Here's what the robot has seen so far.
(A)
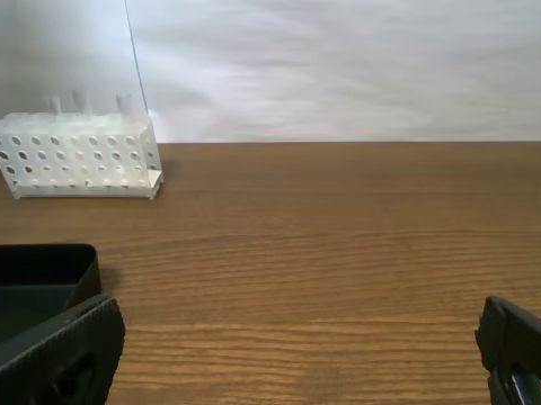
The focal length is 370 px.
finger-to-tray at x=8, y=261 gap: 34.4 cm
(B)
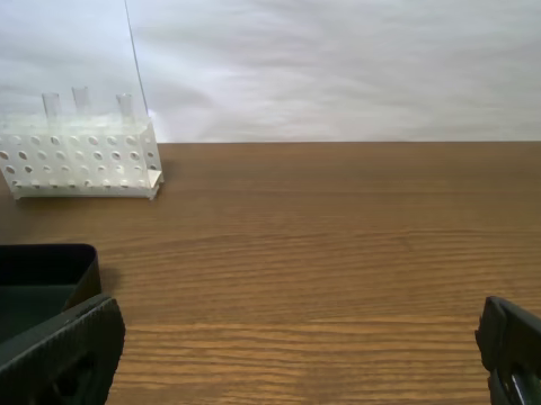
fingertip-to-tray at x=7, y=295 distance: 35.1 cm
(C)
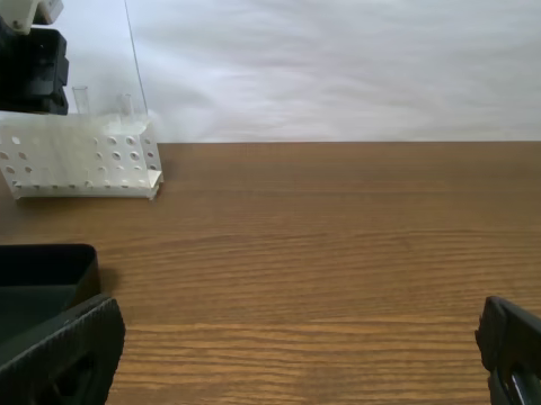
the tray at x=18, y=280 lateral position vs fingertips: left: 26.8 cm
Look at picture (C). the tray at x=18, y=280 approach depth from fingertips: 15.5 cm
